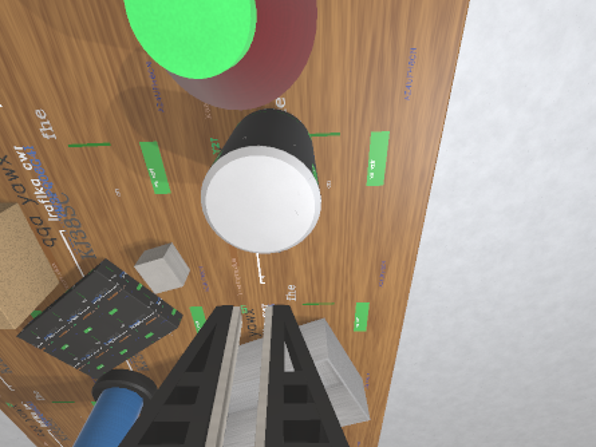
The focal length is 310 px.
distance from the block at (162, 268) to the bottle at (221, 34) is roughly 0.28 m
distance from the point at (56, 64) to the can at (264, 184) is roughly 0.21 m
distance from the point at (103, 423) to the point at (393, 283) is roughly 0.41 m
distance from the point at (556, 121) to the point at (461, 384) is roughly 1.46 m
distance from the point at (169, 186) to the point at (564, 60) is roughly 1.20 m
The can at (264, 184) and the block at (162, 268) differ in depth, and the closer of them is the can.
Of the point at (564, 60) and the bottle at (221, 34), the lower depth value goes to the bottle at (221, 34).
